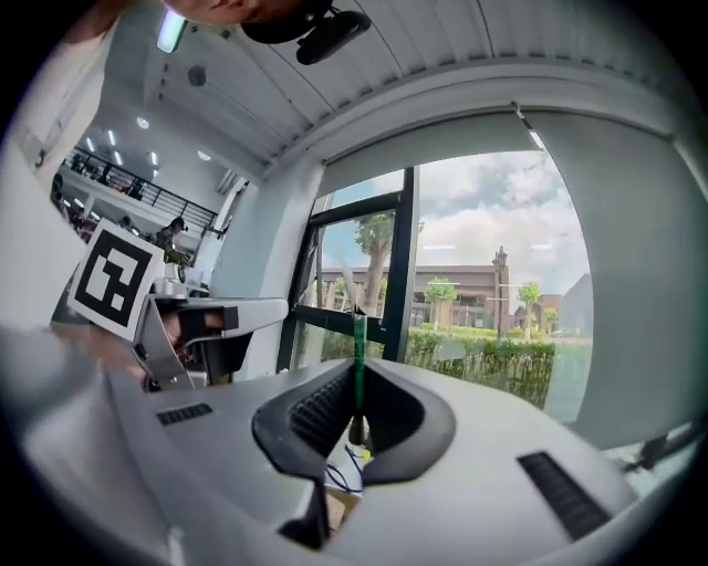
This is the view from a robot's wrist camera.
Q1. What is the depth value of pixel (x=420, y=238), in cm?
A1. 86.0 cm

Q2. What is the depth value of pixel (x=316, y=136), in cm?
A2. 130.2 cm

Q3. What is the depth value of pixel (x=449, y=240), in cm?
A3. 76.7 cm

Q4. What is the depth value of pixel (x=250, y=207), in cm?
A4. 201.0 cm

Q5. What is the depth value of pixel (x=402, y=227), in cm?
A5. 87.8 cm

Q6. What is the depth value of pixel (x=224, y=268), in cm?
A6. 203.3 cm

